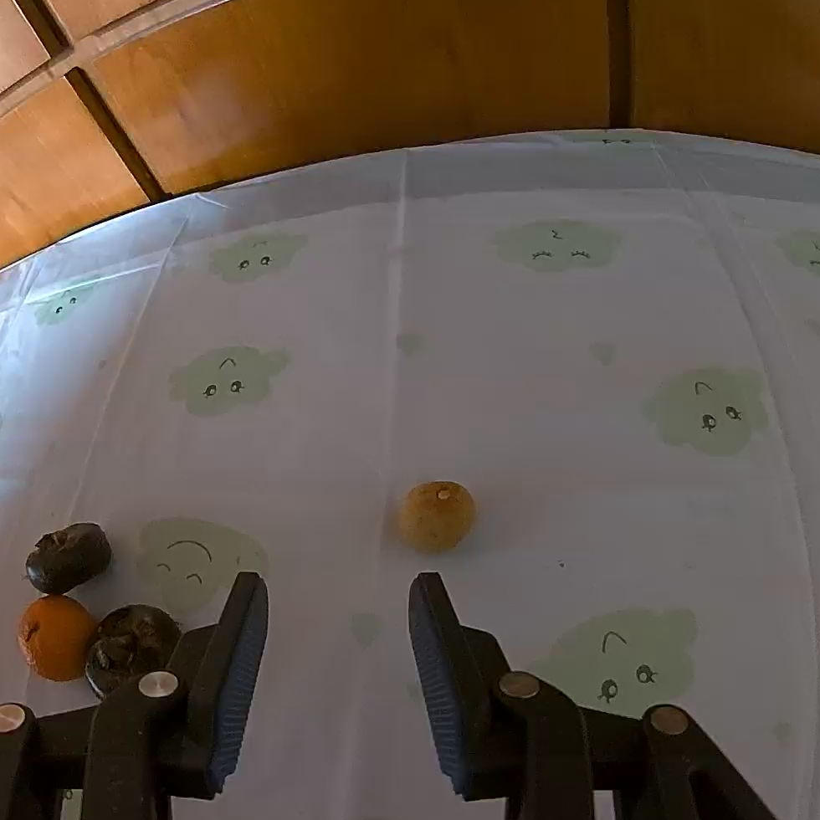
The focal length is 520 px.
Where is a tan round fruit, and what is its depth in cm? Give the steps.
Position in the image: (438, 513)
Edges: (397, 517), (475, 517)
Apparent span = 475 - 397 = 78 px
Actual span ≈ 2.8 cm
Distance = focal length * actual span / apparent span = 520 * 2.8 / 78 = 18.7 cm
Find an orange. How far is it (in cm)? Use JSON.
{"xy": [57, 630], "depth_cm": 18.5}
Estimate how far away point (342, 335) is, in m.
0.253
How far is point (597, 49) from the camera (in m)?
0.232
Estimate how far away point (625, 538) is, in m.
0.171
